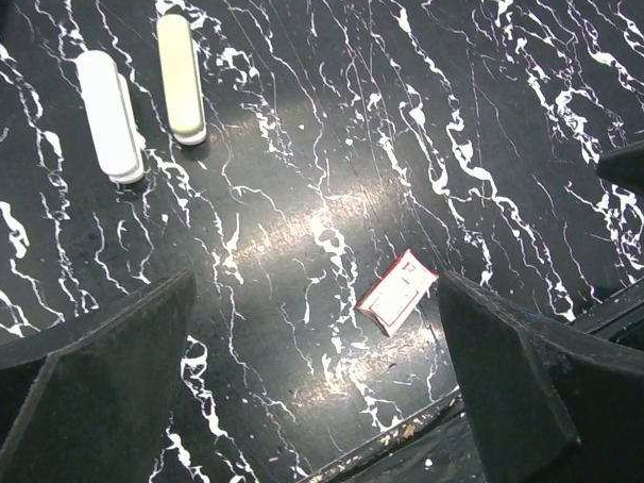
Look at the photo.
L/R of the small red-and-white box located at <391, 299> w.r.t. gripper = right
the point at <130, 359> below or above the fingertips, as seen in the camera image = below
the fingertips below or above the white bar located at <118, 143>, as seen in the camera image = below
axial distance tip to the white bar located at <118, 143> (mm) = 193
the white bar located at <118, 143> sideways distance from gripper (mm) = left 167
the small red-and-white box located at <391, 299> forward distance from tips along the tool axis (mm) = 113
